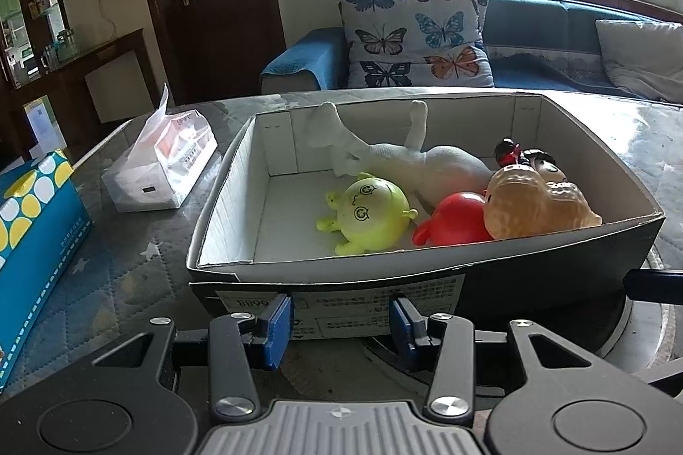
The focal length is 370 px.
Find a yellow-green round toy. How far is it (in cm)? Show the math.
Position in the image: (374, 216)
Edges: (341, 234), (402, 191)
Apparent size = √((402 - 341)² + (234 - 191)²) = 75 px
True size ≈ 4.8 cm
Distance = focal length × true size / apparent size = 370 × 4.8 / 75 = 23.7 cm
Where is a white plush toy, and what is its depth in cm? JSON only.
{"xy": [438, 161], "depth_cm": 26.4}
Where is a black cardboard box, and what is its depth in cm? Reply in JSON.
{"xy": [538, 290], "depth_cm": 18.4}
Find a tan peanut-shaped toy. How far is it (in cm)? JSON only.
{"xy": [533, 206], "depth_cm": 17.5}
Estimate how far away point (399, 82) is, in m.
1.411
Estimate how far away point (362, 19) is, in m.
1.436
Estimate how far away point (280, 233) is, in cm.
28.6
